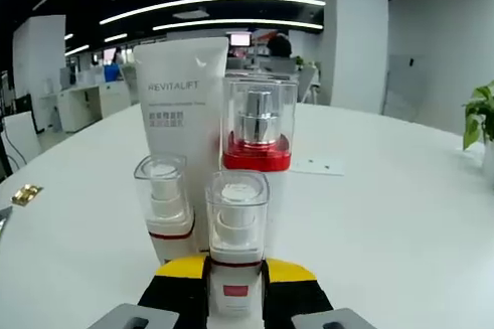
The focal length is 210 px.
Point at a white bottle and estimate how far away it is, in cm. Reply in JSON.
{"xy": [236, 192], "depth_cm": 9.7}
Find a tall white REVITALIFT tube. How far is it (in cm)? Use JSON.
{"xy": [181, 73], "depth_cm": 10.7}
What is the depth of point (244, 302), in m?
0.117
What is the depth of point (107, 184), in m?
0.302
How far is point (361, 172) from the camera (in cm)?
34.2
